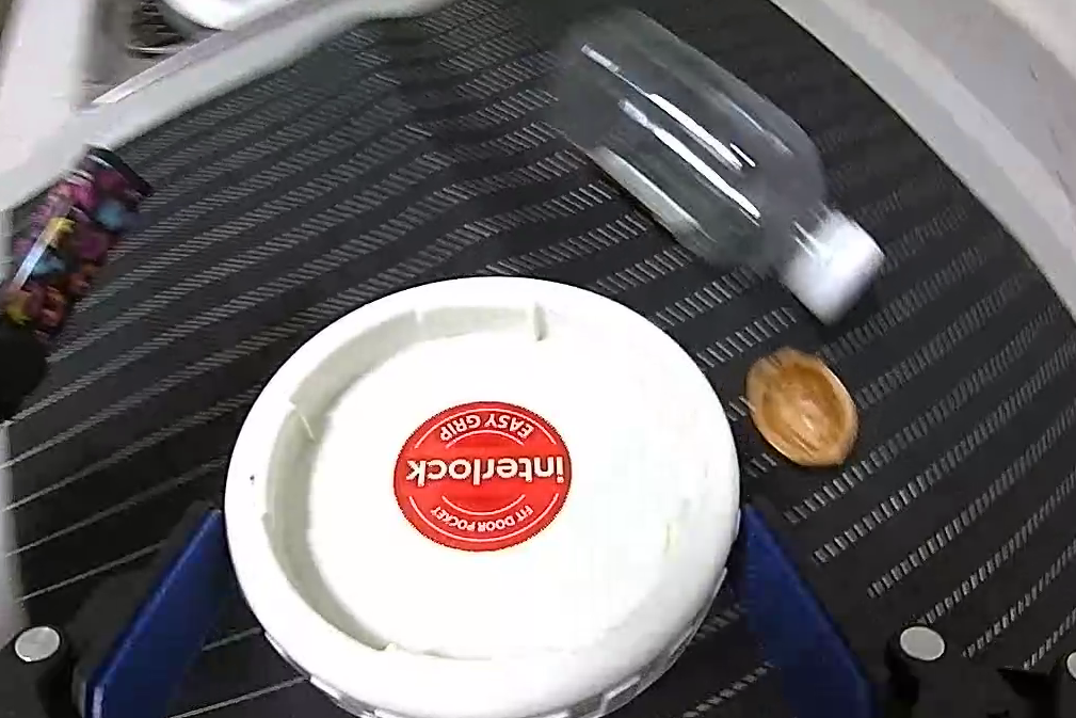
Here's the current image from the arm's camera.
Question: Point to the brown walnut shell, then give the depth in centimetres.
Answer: (x=801, y=405), 18.8 centimeters

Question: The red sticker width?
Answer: 3.2 centimeters

